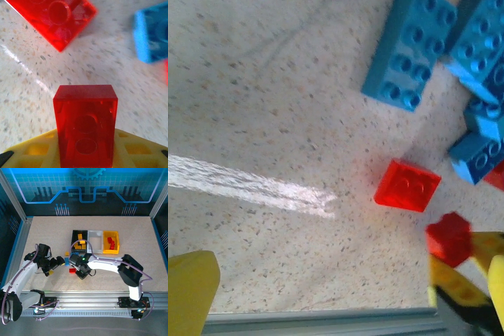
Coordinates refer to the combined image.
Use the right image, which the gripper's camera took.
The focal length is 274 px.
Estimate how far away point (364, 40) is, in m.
0.16
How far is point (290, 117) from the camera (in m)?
0.16
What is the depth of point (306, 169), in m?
0.18
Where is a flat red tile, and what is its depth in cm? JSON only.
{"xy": [406, 185], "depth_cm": 19.4}
